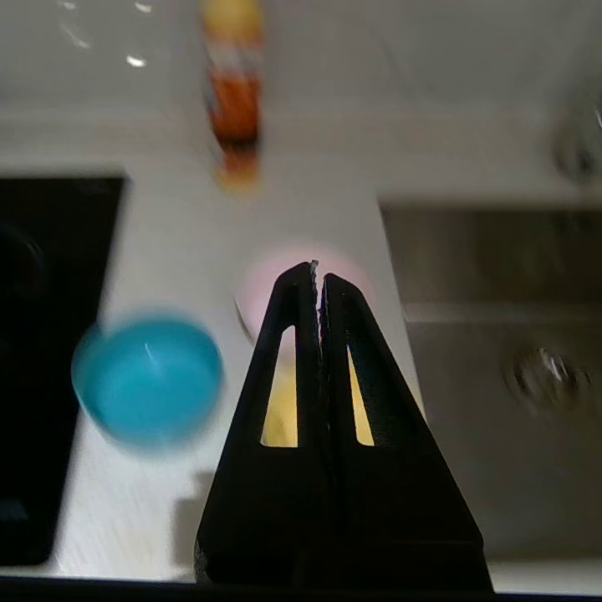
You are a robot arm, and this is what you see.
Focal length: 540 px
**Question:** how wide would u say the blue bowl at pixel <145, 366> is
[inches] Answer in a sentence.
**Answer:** The blue bowl at pixel <145, 366> is approximately 4.6 inches in width.

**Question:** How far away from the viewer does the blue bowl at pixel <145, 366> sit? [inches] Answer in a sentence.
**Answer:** From the lens, the blue bowl at pixel <145, 366> is about 18.5 inches away.

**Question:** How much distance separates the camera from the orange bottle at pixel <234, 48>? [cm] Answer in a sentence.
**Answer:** In camera coordinates, the orange bottle at pixel <234, 48> has a depth of 49.5 centimetres.

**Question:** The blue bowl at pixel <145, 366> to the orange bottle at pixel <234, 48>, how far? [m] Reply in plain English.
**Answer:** Straight-line distance, the blue bowl at pixel <145, 366> to the orange bottle at pixel <234, 48>: 0.299 metres.

